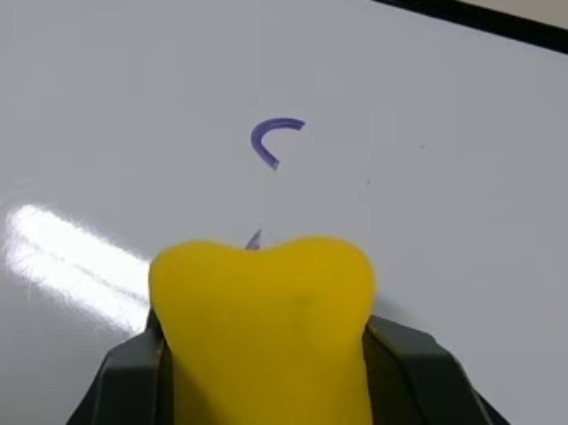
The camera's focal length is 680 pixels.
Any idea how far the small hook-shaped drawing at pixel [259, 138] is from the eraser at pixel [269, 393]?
6.2 cm.
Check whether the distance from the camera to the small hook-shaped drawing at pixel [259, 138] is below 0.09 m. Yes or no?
No.
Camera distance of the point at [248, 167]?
13.5 cm.
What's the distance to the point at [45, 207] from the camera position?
13.5 cm.
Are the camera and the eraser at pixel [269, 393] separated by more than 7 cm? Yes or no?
Yes.
